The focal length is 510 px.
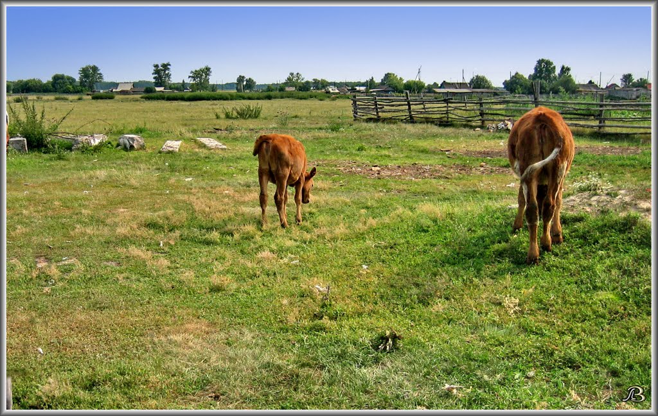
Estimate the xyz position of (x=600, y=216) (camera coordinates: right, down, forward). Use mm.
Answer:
(3779, 121, 7059)

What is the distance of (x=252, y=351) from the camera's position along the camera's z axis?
482 centimetres

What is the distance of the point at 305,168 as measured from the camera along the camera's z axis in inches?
395

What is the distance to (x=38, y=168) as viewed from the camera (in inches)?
620

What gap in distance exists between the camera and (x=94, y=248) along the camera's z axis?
27.6 feet

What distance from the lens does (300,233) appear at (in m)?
8.91

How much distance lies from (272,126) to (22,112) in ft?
69.6

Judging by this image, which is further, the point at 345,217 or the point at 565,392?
the point at 345,217

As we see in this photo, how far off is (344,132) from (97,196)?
14249 millimetres

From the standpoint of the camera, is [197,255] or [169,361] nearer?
[169,361]

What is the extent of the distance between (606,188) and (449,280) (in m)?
3.85

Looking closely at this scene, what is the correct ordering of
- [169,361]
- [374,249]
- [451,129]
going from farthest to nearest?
[451,129] → [374,249] → [169,361]

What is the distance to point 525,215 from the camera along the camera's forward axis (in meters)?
6.25

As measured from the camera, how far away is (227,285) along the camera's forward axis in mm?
6684

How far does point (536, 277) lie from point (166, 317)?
434 cm

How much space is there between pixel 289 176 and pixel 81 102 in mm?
62421

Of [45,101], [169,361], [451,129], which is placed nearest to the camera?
[169,361]

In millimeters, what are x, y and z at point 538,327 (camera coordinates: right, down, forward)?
(2048, 1163, 4949)

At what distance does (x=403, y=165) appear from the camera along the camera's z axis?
51.0 feet

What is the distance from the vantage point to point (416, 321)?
5375 mm

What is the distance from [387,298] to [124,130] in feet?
72.1

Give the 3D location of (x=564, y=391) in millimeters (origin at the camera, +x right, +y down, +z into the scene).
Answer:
(1821, 1423, 3920)

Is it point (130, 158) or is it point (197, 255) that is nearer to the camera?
point (197, 255)
